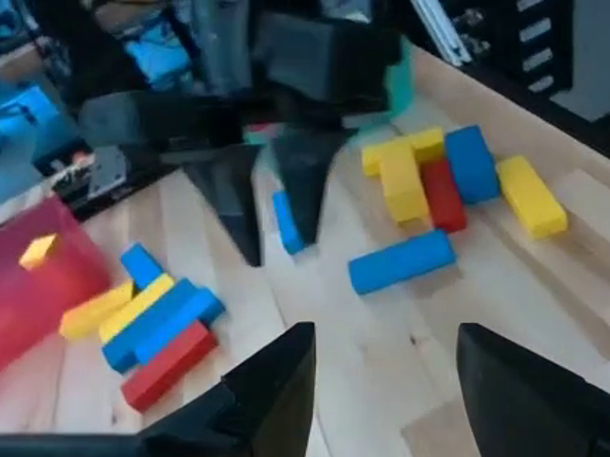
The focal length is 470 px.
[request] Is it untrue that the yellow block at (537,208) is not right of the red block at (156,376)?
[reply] yes
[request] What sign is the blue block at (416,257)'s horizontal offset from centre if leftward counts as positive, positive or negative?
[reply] negative
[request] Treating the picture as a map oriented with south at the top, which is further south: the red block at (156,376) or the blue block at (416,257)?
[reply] the blue block
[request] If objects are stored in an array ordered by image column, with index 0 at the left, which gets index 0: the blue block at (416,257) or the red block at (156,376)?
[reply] the red block
